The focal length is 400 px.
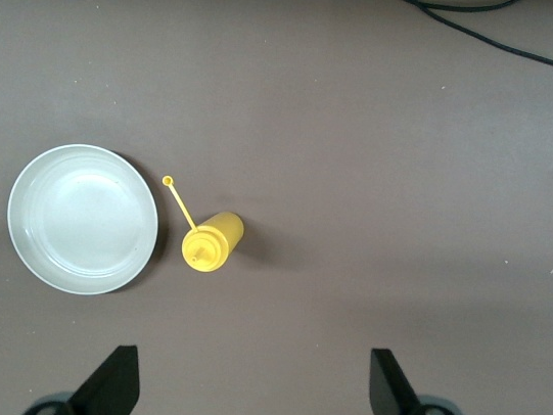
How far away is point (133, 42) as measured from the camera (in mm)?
520

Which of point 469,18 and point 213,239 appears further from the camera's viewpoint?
point 469,18

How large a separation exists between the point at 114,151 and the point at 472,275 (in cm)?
51.2

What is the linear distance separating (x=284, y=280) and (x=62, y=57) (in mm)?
417

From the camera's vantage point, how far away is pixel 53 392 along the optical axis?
567 mm

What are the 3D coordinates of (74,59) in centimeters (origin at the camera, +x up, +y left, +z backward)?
(19.4, 26.6, -52.4)

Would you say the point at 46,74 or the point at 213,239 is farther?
the point at 46,74

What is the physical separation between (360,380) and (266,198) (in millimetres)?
289

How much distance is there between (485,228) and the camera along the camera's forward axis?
52.6cm

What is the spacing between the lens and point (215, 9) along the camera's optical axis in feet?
1.681

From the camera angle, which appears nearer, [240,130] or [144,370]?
[240,130]

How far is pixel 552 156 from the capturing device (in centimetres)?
51.5

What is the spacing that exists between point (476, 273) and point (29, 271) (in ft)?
2.031

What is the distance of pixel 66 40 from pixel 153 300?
0.364 metres

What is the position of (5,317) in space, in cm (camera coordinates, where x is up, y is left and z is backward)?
(-15.6, 38.3, -55.9)

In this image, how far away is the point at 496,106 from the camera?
0.512 metres

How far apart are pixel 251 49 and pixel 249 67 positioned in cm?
2.3

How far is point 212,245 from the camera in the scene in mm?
395

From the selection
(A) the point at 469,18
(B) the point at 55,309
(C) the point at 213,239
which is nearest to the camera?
(C) the point at 213,239

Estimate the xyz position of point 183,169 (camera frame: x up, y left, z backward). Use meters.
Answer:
(0.051, 0.124, -0.531)

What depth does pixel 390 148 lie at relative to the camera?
0.520m

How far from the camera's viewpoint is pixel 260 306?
545 millimetres

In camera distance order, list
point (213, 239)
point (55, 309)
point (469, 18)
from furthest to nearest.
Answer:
1. point (55, 309)
2. point (469, 18)
3. point (213, 239)
